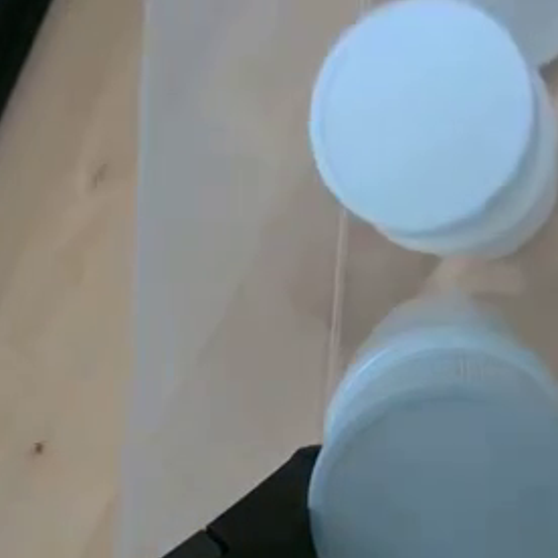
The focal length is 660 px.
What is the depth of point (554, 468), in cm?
8.4
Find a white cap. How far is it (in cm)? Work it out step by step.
Pixel: (421, 96)
Opposite edges: (337, 197), (504, 30)
Span in pixels = sqrt((504 - 337)^2 + (197 - 30)^2) = 236 px
Physical span ≈ 3.8 cm
Depth = focal length * physical span / span in pixels = 660 * 3.8 / 236 = 10.6 cm
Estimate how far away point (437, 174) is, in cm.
10.8
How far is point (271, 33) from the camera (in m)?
0.184
